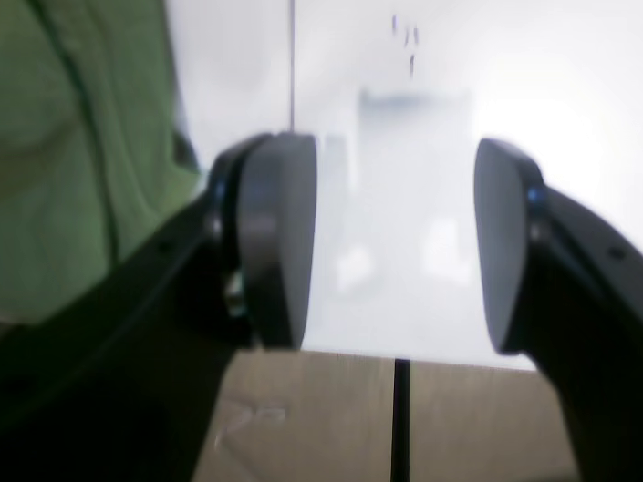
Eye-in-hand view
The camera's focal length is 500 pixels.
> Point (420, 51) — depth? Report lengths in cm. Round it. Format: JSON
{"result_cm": 14}
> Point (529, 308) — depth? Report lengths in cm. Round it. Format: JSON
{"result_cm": 9}
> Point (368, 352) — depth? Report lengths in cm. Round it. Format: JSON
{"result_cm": 20}
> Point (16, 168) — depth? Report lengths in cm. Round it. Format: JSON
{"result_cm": 19}
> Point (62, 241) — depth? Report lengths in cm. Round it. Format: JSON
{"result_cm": 20}
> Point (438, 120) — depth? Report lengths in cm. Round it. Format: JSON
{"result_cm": 15}
